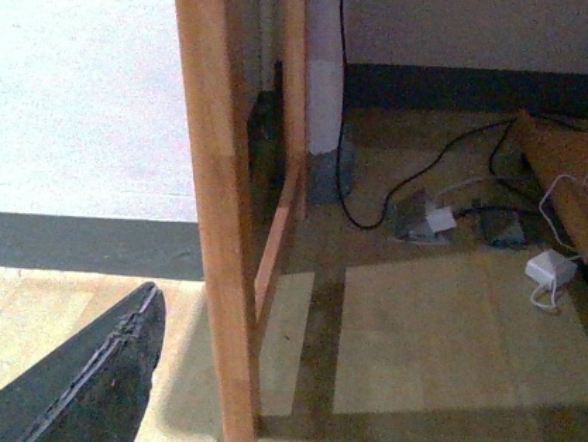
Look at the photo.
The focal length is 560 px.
[request] Tell me the distance between pixel column 231, row 270 and pixel column 157, row 415. Give it in meters.
[reply] about 0.277 metres
[request] If you measured from the camera, would pixel column 412, row 335 or pixel column 231, row 270 be closer?
[reply] pixel column 231, row 270
[request] Tell me which of pixel column 51, row 156 and pixel column 250, row 271 sits nearer to the lens.
[reply] pixel column 250, row 271
[request] From the camera, how far is pixel column 326, row 264? Give it in meters.
[reply] about 0.897 metres
